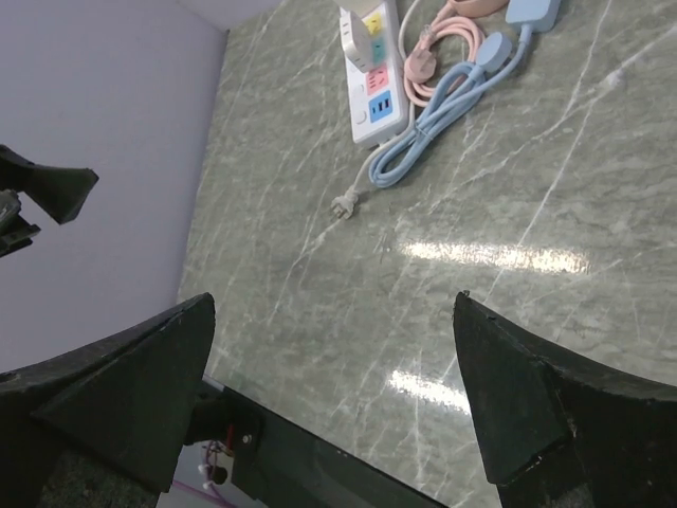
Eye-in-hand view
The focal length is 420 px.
Looking through the camera, which side of the power strip does the plug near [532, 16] not sit on, right or left?
=> left
Which of the power strip or the plug could be slid left, as the camera sees it, without getting any closer to the other?
=> the power strip
If a scanner read this picture from top to bottom, which of the plug or the power strip would get scanned last?
=> the power strip
